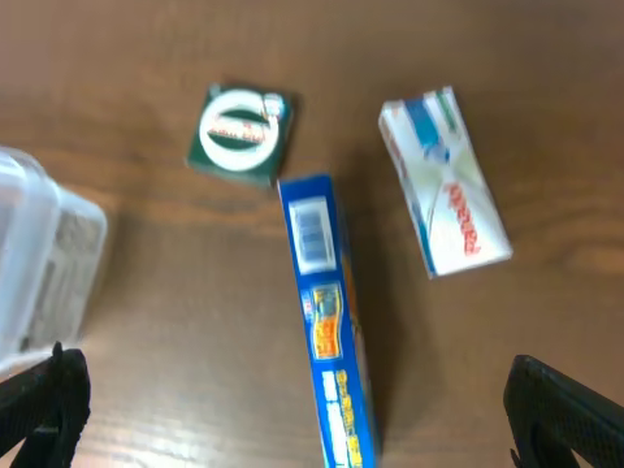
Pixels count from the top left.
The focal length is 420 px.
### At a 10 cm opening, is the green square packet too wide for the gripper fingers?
no

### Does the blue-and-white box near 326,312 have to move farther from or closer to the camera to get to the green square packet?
farther

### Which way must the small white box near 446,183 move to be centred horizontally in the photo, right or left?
left

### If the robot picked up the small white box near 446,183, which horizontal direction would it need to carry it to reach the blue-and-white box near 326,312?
left

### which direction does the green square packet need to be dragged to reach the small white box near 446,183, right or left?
right

